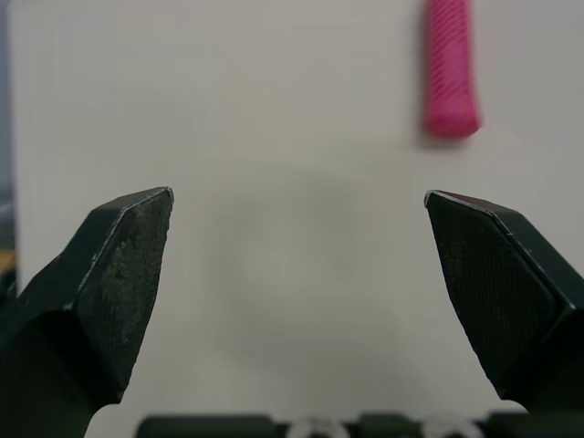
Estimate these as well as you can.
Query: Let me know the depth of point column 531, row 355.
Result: ~6.1 centimeters.
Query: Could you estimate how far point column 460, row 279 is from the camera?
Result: ~8.2 centimeters.
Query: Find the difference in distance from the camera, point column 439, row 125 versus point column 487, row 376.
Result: ~8.3 centimeters.
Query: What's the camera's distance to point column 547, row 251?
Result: ~6.3 centimeters.
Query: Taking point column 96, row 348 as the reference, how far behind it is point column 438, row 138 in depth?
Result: ~9.5 centimeters.
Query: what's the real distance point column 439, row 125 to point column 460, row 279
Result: ~9.3 centimeters.
